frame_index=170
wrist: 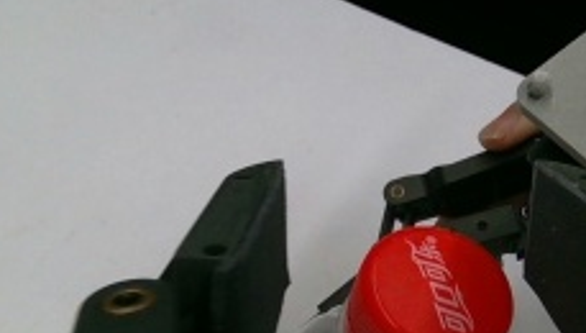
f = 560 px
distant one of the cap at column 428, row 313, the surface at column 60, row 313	surface at column 60, row 313
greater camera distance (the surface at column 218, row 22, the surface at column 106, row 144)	surface at column 218, row 22
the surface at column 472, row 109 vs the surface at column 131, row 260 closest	surface at column 131, row 260
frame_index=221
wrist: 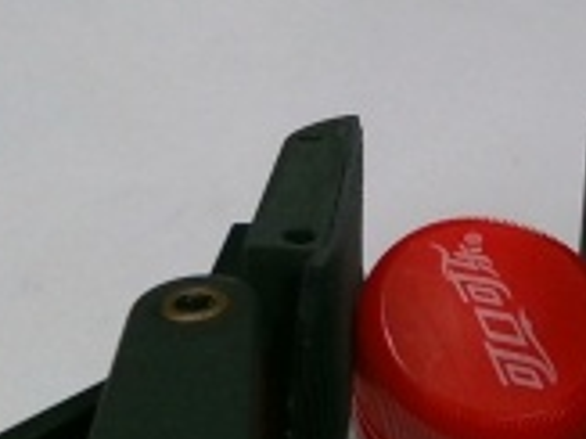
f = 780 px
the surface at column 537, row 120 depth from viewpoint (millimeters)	375
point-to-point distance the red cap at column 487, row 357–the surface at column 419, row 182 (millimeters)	274
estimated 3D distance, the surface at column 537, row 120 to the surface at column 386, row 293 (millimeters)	316
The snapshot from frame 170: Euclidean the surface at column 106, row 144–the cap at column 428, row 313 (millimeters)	310
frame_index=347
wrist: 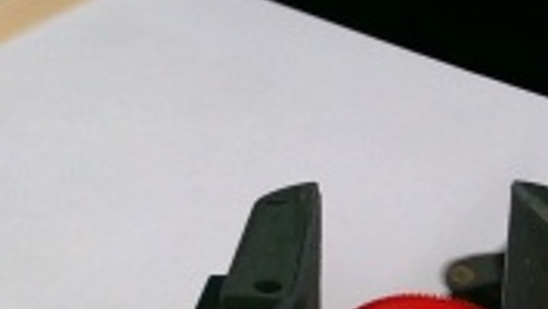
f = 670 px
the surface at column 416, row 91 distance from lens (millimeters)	493
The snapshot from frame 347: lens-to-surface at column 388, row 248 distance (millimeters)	373
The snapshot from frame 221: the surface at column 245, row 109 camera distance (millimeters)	378
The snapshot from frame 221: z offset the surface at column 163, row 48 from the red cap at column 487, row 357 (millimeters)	323
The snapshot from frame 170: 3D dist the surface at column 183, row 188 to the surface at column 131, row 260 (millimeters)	58
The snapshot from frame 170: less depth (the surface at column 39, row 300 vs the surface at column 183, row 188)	surface at column 39, row 300
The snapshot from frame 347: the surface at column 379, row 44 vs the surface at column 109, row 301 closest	surface at column 109, row 301
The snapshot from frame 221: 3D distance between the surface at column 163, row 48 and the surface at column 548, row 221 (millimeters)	209
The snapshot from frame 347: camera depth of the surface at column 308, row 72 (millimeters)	510
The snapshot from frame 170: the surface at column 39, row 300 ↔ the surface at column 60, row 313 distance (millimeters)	13
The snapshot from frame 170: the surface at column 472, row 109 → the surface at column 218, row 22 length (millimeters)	221
